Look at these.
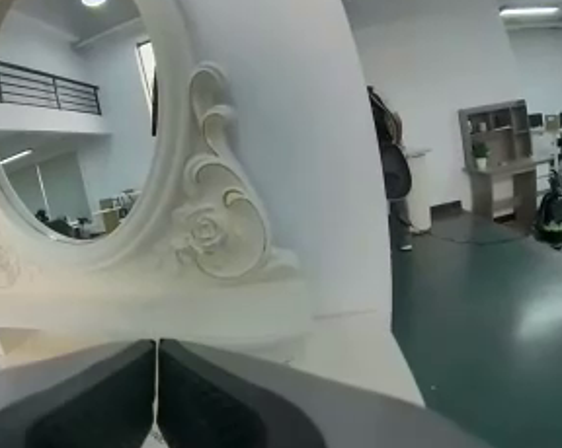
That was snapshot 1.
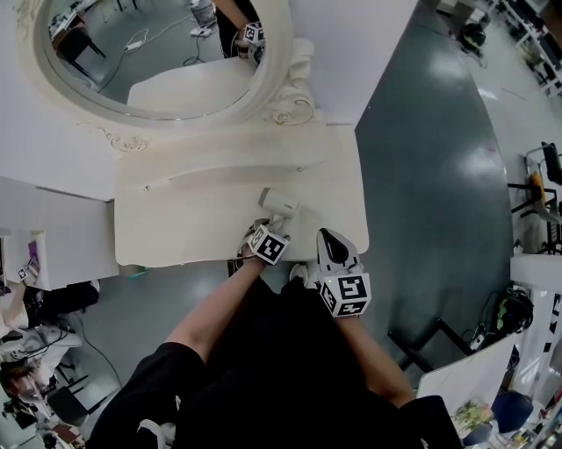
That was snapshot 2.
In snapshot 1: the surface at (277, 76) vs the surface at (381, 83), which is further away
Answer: surface at (381, 83)
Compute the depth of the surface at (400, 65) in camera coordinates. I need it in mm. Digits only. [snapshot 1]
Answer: 2810
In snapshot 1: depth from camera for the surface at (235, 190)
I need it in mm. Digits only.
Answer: 411
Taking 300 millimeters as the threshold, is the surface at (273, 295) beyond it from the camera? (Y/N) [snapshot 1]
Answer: Y.
